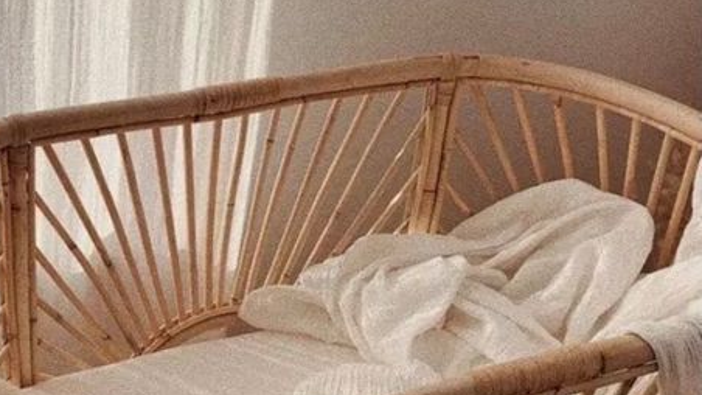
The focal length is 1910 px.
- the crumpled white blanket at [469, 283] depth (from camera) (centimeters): 182
